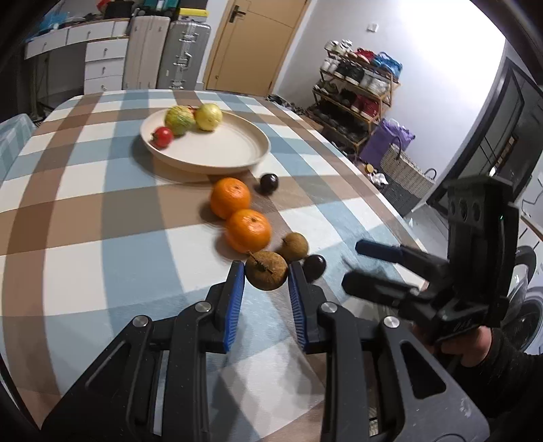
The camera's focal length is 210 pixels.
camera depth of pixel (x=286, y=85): 264.8 cm
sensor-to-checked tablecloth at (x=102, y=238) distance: 15.8 cm
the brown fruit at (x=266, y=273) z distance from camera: 11.9 cm
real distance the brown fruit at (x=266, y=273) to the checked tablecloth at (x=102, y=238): 16.5 cm
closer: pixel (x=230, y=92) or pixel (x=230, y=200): pixel (x=230, y=200)
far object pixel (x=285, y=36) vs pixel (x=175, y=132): pixel (x=285, y=36)
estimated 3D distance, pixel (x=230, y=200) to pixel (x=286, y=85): 307.9 cm
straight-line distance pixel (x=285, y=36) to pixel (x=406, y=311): 323.4 cm
